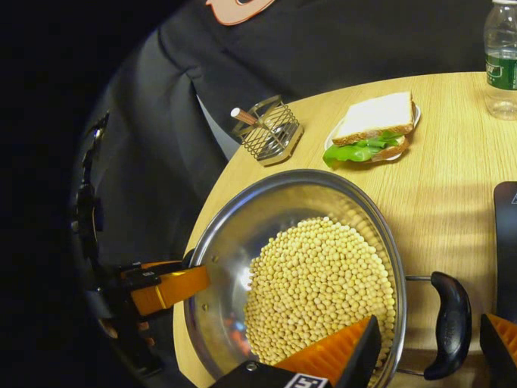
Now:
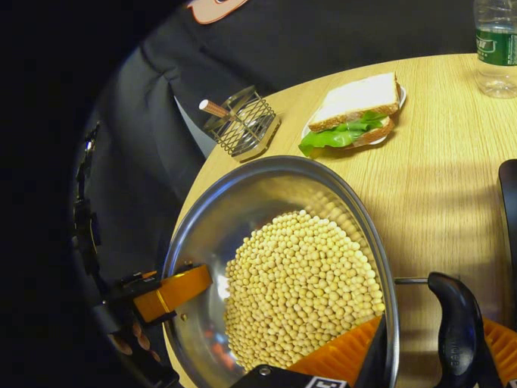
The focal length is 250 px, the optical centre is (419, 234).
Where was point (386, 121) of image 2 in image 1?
[401, 140]
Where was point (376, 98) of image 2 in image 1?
[393, 118]
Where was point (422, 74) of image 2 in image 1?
[436, 92]
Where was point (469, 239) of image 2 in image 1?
[467, 253]
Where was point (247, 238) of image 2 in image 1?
[272, 238]
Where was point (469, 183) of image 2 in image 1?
[471, 199]
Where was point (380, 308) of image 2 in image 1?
[390, 302]
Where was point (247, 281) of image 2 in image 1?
[271, 277]
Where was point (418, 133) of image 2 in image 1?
[430, 151]
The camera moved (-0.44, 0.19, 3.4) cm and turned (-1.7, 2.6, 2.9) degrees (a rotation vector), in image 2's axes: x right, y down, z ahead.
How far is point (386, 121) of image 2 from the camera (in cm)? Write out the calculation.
In image 1: (401, 140)
Lens distortion: too large to triangulate
Depth by eye: about 23.5 cm
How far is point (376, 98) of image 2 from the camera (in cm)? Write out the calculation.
In image 1: (393, 118)
Lens distortion: too large to triangulate
Depth by eye: about 23.6 cm
